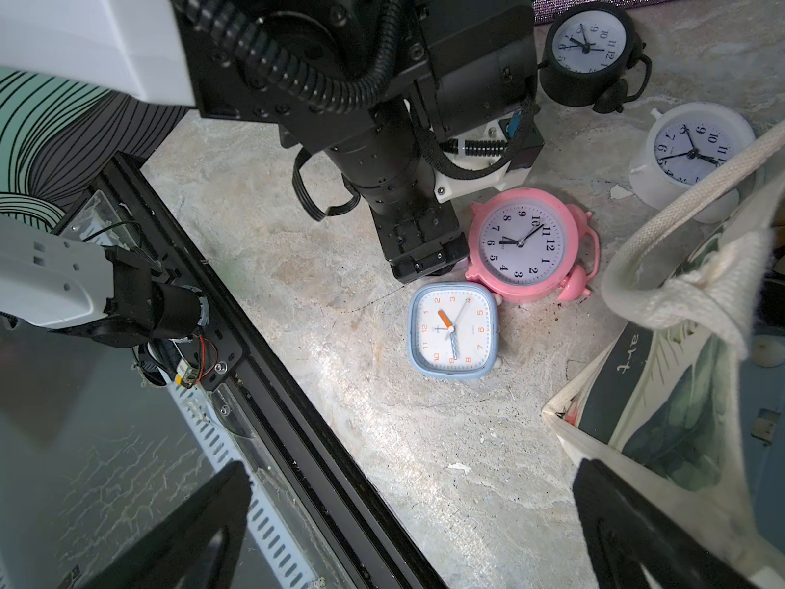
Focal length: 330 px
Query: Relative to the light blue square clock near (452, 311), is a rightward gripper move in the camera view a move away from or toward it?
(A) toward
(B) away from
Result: A
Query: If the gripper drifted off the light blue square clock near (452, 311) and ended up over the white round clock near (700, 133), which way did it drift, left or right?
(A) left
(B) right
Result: B
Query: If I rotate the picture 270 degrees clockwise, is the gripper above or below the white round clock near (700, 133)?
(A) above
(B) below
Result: B
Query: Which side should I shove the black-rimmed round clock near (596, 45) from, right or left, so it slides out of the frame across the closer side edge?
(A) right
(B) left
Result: B
